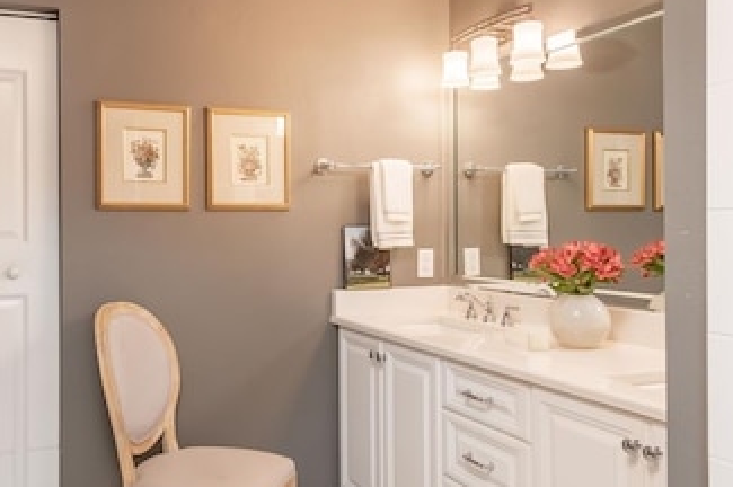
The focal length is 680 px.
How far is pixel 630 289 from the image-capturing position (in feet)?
7.66

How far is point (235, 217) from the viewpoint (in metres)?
2.66

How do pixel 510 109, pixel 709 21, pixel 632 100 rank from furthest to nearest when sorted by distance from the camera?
pixel 510 109 → pixel 632 100 → pixel 709 21

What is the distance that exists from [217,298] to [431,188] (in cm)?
110

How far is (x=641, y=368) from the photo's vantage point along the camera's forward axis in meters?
2.04

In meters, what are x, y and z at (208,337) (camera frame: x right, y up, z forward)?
(-0.63, -0.37, 2.62)

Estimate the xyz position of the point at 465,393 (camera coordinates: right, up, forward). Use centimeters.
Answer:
(29, -45, 219)

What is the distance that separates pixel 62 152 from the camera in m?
2.31

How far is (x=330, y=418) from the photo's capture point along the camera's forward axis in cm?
290

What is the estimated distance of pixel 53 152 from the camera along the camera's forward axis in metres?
2.35

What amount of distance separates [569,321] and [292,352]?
1.09 m

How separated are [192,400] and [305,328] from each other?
0.54m

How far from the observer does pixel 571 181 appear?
254cm

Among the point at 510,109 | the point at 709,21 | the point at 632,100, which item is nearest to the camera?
the point at 709,21

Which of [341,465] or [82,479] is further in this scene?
[341,465]

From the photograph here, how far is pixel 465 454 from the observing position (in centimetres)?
220

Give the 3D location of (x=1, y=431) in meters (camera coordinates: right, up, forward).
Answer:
(-1.33, -0.69, 2.32)

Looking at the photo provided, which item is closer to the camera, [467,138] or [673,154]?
[673,154]

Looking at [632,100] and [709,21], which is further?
[632,100]

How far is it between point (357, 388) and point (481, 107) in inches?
50.1

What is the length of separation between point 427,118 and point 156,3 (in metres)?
1.30

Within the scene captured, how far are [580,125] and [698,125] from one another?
4.23 ft

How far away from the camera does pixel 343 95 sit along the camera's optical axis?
2.88 metres
